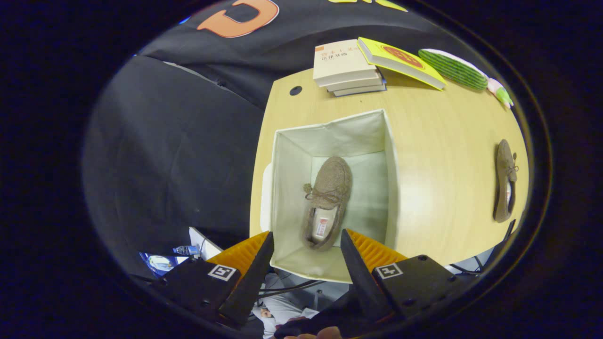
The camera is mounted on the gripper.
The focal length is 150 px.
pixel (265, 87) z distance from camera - 715mm
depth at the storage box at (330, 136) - 270mm
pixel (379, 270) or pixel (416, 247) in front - pixel (379, 270)
